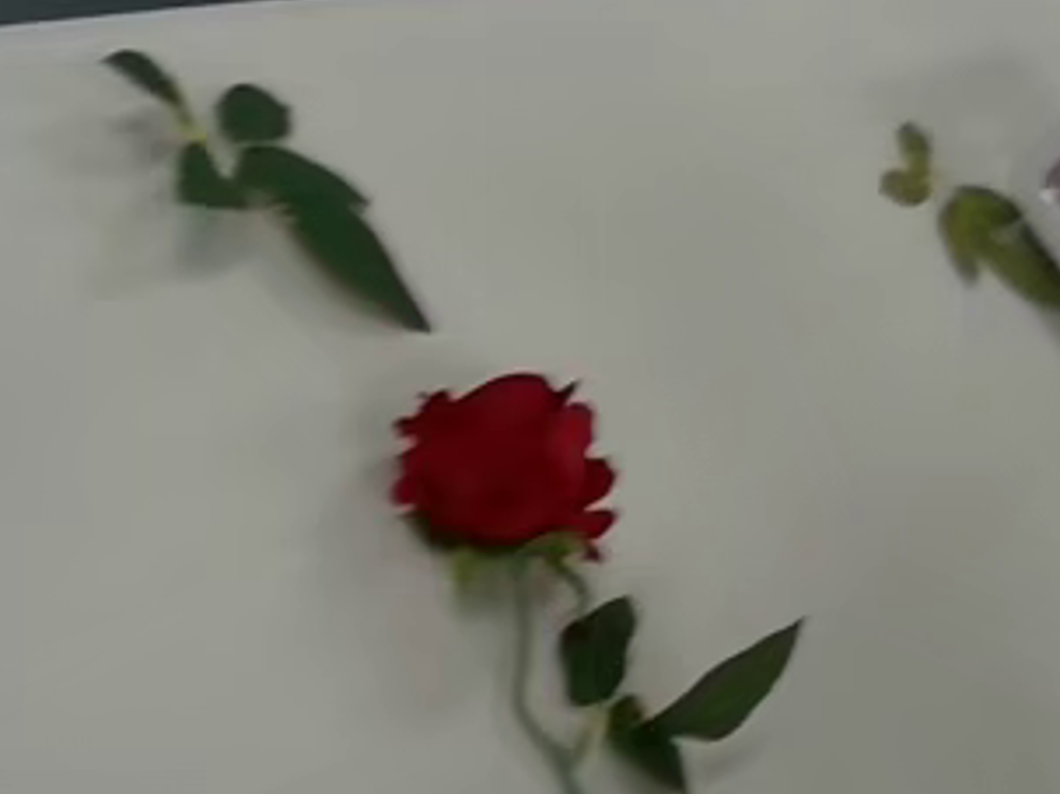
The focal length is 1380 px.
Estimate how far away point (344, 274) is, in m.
0.54
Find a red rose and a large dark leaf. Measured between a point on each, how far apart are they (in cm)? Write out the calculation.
Red rose: pixel (526, 459), depth ≈ 48.1 cm
Large dark leaf: pixel (722, 701), depth ≈ 51.1 cm
Difference across the image ≈ 11.4 cm
Depth difference = 51.1 - 48.1 = 3.0 cm
Straight-line distance = √(difference across the image² + depth difference²) = √(11.4² + 3.0²) = 11.8 cm
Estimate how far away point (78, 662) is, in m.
0.42
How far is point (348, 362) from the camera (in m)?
0.54
